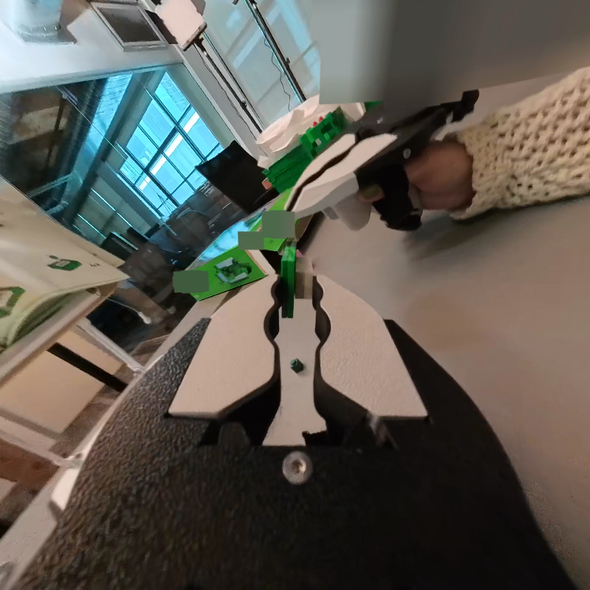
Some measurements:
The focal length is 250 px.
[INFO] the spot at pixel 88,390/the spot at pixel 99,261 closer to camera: the spot at pixel 99,261
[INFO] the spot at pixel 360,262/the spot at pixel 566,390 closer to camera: the spot at pixel 566,390
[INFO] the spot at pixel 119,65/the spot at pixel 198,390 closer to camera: the spot at pixel 198,390
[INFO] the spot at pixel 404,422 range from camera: 6.2 cm
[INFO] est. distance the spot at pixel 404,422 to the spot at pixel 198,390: 5.4 cm
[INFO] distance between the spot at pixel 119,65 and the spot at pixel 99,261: 380.0 cm
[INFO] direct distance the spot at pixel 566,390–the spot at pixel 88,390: 403.5 cm
